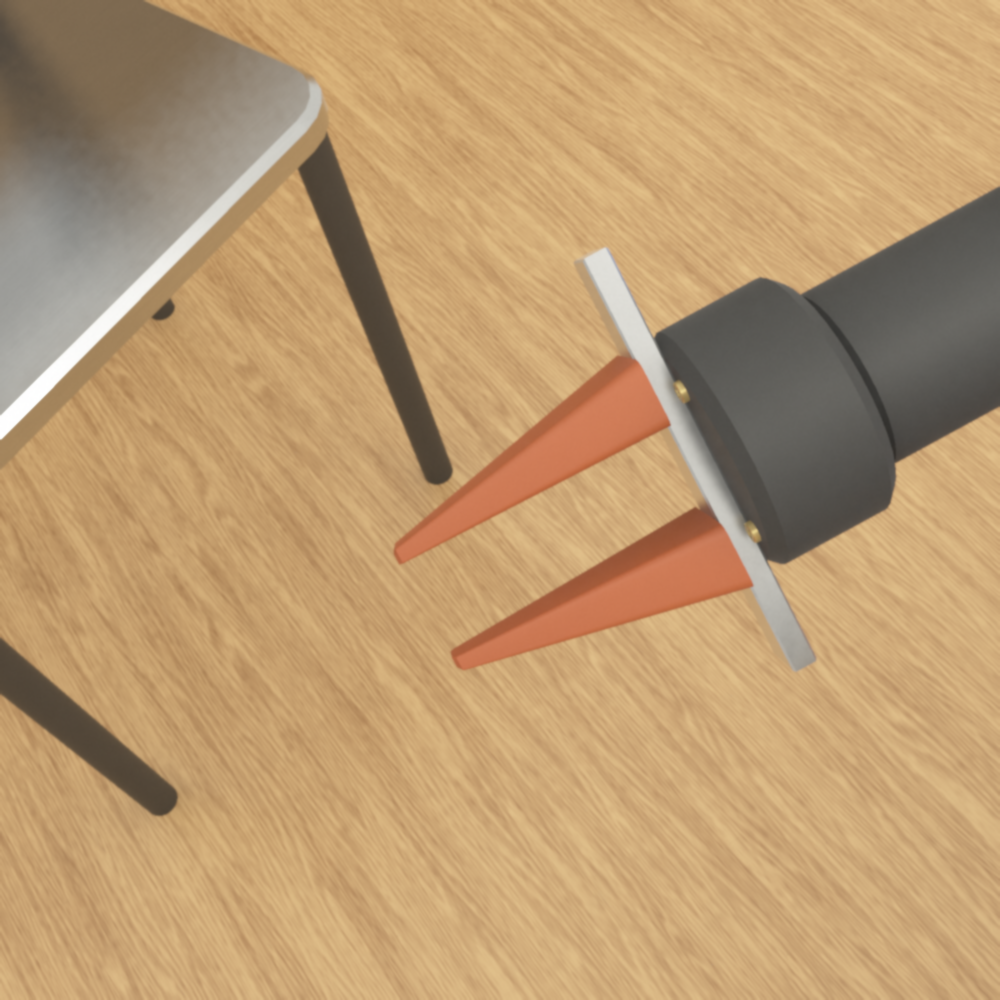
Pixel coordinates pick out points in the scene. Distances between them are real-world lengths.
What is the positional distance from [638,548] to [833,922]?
0.794 metres

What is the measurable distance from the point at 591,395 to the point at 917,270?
0.072 m

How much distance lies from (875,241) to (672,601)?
110.9 centimetres

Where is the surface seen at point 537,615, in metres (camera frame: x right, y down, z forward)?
(0.008, 0.025, 0.293)

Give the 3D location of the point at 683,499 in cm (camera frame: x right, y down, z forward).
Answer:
(16.3, 0.0, 120.5)

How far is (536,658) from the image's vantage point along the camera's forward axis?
1.151 metres

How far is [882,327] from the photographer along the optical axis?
27.7cm

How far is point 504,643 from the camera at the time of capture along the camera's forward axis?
0.964 feet

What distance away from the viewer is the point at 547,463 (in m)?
0.285

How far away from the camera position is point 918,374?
0.909 feet

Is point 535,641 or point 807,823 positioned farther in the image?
point 807,823

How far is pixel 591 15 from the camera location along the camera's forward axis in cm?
154.2

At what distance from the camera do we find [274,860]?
1099 mm

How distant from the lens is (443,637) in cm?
117.6

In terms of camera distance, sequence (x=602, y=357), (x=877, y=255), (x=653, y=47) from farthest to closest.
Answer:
1. (x=653, y=47)
2. (x=602, y=357)
3. (x=877, y=255)

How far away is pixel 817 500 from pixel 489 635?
0.251 feet

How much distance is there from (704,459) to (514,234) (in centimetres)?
113.7

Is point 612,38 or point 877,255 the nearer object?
point 877,255

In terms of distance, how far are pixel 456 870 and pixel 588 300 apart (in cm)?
57.0

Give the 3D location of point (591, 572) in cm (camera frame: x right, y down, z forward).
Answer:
(2.1, 1.6, 30.3)

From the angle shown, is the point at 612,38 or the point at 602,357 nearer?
the point at 602,357

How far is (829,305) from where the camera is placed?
0.284 m

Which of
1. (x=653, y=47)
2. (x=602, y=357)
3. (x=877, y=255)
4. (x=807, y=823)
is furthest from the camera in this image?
(x=653, y=47)
